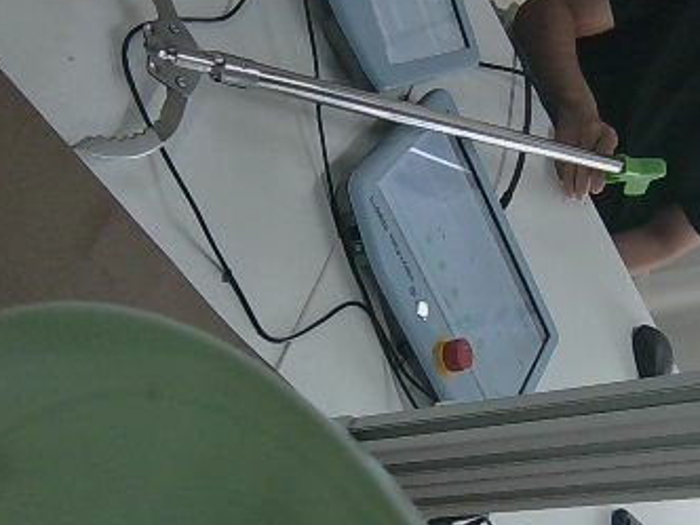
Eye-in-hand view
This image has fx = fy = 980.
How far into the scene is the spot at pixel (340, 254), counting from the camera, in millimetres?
812 millimeters
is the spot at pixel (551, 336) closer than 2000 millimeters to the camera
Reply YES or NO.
YES
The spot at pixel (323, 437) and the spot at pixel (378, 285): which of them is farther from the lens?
The spot at pixel (378, 285)
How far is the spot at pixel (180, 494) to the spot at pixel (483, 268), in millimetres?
747 millimeters
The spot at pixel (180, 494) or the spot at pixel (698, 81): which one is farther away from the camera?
The spot at pixel (698, 81)
